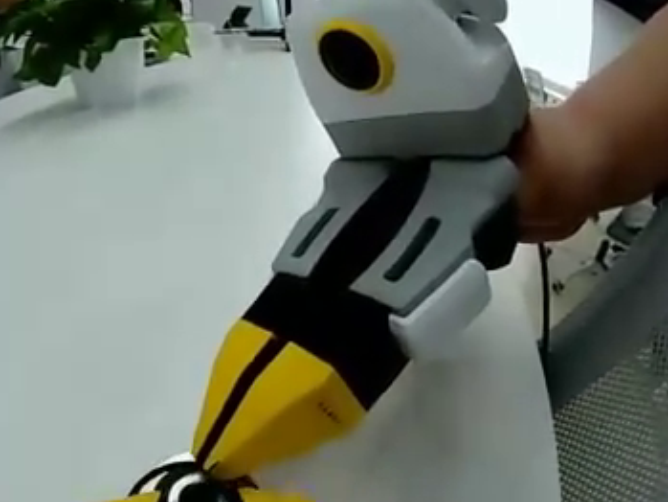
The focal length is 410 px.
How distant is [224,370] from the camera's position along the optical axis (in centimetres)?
12.3

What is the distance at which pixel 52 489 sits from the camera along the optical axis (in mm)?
107

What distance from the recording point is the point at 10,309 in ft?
0.60

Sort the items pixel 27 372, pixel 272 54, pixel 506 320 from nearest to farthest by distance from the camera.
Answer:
pixel 27 372, pixel 506 320, pixel 272 54

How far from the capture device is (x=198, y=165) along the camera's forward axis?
38.7 centimetres

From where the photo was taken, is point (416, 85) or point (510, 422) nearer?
point (416, 85)

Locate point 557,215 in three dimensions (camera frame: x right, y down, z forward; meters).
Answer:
(0.098, -0.018, 0.156)

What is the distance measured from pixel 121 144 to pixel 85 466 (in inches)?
16.41

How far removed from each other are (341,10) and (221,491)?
0.16 m

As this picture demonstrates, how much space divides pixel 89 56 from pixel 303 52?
620mm

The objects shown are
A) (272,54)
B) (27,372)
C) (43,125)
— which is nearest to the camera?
(27,372)

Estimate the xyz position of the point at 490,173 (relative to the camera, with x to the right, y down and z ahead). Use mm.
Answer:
(52, -26, 125)

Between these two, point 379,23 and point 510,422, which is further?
point 510,422

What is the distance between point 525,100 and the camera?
0.13 m

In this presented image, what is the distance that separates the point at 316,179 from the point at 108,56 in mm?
490

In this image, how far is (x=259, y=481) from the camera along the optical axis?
135 mm

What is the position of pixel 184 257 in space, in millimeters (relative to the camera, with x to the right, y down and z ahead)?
(-96, 3, 250)

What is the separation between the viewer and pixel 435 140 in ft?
0.44

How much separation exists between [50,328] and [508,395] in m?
0.25

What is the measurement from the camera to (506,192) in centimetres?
12.1

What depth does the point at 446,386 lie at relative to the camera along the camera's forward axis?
0.640 feet

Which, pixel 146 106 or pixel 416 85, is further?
pixel 146 106

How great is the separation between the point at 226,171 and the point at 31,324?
9.65 inches
